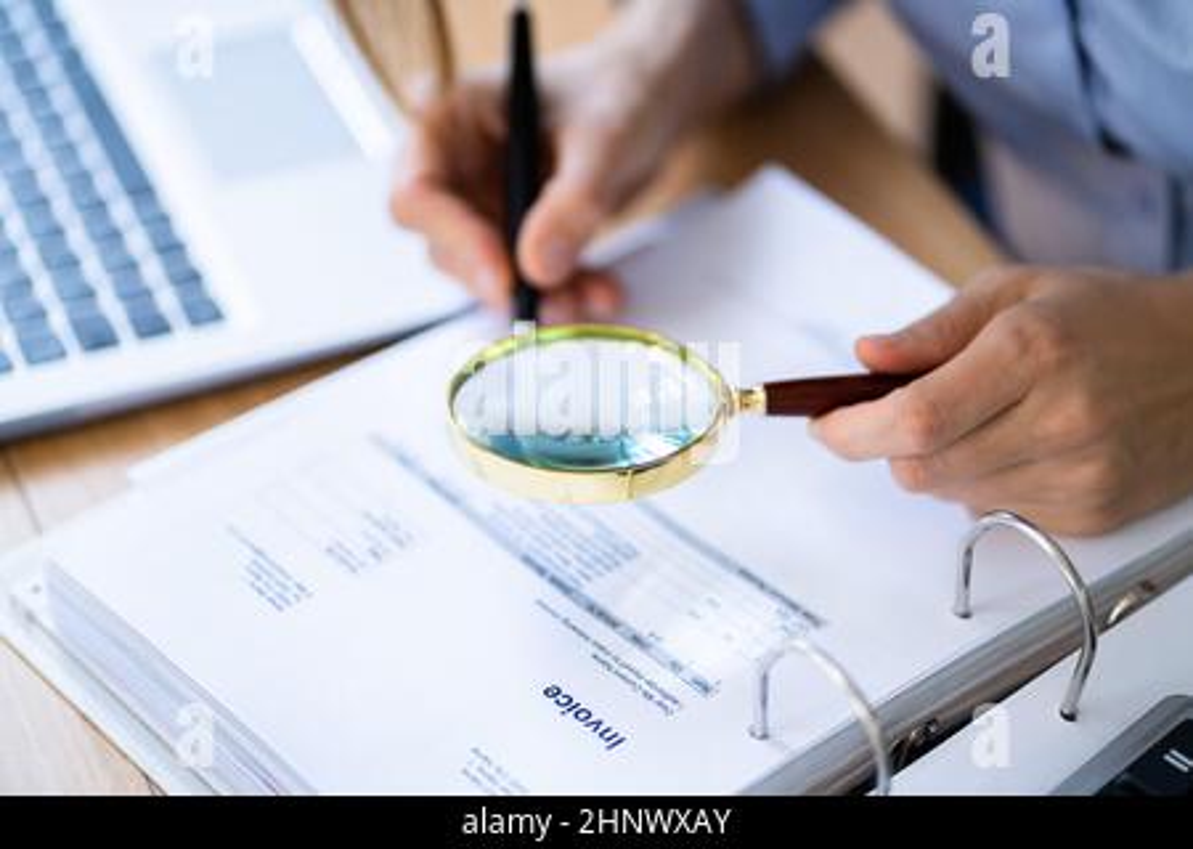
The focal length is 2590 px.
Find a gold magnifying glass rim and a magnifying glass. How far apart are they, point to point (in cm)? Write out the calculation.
Gold magnifying glass rim: pixel (589, 478), depth ≈ 68.3 cm
Magnifying glass: pixel (613, 409), depth ≈ 71.2 cm
Difference across the image ≈ 1.9 cm
Depth difference = 71.2 - 68.3 = 2.9 cm
Total distance = √(difference across the image² + depth difference²) = √(1.9² + 2.9²) = 3.5 cm
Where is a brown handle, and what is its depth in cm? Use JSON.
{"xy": [828, 393], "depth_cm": 72.5}
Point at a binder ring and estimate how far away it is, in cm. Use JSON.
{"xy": [1064, 571], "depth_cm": 67.9}
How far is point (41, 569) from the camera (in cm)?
75.5
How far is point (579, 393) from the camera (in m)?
0.72
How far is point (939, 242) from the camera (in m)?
0.89
